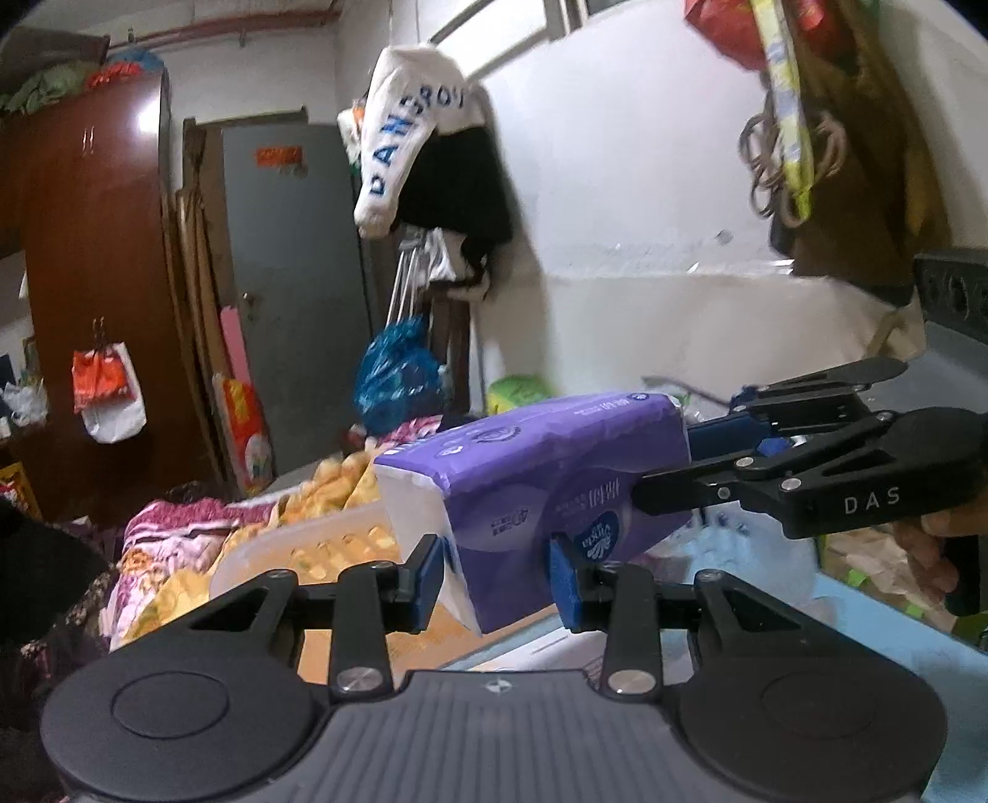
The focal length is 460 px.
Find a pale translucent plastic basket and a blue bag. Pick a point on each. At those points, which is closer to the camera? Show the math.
Pale translucent plastic basket: pixel (269, 550), depth ≈ 22.8 cm
Blue bag: pixel (399, 386), depth ≈ 148.1 cm
Depths: 22.8 < 148.1
Closer to the camera: pale translucent plastic basket
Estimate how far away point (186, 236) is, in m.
1.818
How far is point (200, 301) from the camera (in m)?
1.950
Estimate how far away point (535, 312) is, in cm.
128.7
